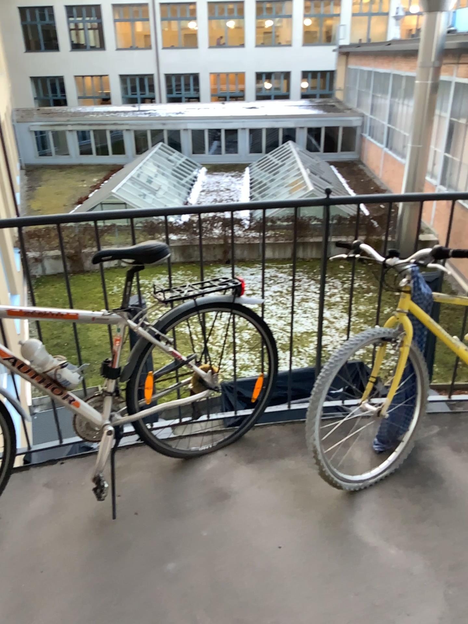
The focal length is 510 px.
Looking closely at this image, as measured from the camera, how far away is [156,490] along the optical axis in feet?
6.53

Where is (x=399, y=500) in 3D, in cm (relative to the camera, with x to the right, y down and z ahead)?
(63, 73, 194)

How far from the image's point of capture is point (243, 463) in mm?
2119

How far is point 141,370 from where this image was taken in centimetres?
196

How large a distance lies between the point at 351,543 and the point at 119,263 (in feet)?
4.18

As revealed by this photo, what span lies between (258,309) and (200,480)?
2.36 feet

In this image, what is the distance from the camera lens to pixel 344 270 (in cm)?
226

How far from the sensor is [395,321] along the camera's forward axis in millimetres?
2047

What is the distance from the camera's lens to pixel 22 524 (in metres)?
1.85

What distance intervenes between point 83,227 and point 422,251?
1202mm

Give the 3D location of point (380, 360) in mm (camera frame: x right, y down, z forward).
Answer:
(577, 218, 2014)

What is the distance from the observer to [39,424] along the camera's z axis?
2.12 metres

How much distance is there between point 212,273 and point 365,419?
2.78ft

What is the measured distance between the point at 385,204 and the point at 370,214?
7 cm

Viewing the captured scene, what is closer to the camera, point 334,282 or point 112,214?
point 112,214

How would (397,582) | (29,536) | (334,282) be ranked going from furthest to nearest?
(334,282)
(29,536)
(397,582)

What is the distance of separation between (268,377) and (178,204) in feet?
2.77

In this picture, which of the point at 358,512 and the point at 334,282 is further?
the point at 334,282

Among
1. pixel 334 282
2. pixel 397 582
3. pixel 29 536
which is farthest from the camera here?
pixel 334 282

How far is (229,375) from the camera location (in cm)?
220

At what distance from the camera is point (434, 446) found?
219 centimetres

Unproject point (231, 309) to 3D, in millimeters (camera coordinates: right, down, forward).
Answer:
(-6, 18, 2061)

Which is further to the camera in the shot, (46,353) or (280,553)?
(46,353)
